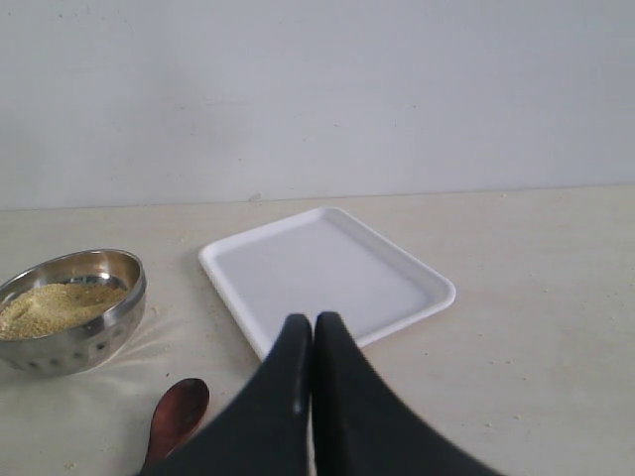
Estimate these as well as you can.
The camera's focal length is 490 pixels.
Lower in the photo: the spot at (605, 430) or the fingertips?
The spot at (605, 430)

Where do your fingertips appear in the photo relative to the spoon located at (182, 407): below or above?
Above

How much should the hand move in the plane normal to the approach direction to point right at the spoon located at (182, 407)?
9.9 centimetres left, 19.7 centimetres down

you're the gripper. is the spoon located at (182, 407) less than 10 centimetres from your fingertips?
No

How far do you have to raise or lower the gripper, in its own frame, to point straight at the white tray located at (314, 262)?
16.9 centimetres down

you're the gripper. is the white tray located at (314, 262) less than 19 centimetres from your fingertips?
No

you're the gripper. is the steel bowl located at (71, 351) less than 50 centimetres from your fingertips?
Yes

